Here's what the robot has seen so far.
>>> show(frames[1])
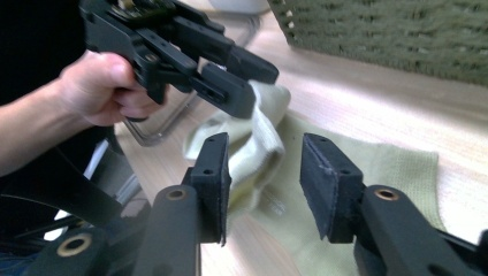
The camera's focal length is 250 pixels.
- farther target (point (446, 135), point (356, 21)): point (356, 21)
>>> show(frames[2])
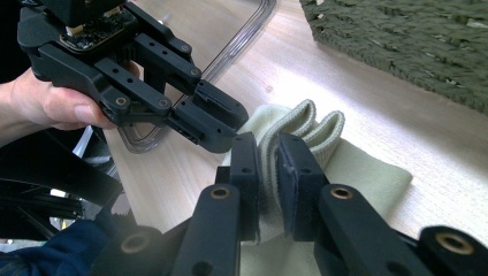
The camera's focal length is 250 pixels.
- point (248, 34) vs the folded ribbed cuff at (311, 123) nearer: folded ribbed cuff at (311, 123)
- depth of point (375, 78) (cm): 14.8
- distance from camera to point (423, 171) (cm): 11.8
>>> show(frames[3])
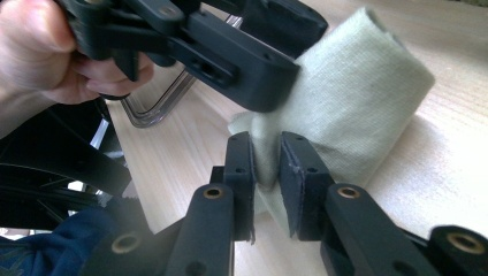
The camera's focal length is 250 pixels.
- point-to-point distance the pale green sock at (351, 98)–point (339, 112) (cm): 0.6
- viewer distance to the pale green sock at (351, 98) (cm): 7.9
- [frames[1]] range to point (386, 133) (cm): 14.9
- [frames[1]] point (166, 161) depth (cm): 24.9
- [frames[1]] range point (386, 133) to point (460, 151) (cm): 3.4
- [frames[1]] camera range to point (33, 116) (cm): 23.1
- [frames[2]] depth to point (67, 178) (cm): 45.1
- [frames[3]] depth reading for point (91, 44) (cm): 8.7
